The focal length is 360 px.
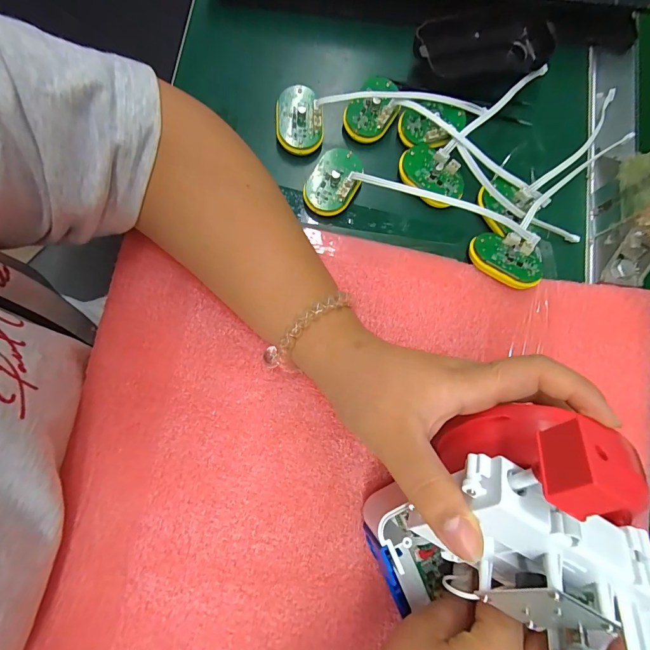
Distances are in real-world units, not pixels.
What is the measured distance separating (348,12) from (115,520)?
0.420m

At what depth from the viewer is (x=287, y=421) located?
239 millimetres

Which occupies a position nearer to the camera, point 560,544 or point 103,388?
point 560,544

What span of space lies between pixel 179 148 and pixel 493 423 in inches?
8.66

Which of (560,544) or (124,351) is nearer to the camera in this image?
(560,544)

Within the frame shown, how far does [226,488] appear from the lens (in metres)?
0.229

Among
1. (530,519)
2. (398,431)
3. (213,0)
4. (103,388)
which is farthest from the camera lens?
(213,0)

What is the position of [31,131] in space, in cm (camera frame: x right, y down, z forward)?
(-13.6, -9.0, 16.5)

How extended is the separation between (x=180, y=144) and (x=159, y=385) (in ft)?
0.494

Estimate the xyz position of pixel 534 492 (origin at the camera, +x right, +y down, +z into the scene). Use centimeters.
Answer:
(7.9, 6.3, 13.3)

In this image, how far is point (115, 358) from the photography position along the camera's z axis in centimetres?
23.9

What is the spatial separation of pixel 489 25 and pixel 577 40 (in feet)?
0.298

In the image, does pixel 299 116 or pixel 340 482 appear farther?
pixel 299 116

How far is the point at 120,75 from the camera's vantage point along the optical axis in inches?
7.45

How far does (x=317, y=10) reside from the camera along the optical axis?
298 millimetres

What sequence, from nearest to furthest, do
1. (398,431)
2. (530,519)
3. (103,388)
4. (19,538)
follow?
(530,519)
(398,431)
(19,538)
(103,388)

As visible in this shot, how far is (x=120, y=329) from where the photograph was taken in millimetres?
243

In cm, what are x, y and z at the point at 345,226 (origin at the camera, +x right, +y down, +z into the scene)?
(1.6, -7.7, 27.7)

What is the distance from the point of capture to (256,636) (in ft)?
0.710

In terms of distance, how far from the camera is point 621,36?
304mm

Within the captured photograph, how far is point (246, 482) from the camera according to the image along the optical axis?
0.231m

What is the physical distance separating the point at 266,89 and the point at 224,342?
0.757 feet

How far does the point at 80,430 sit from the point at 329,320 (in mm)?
179
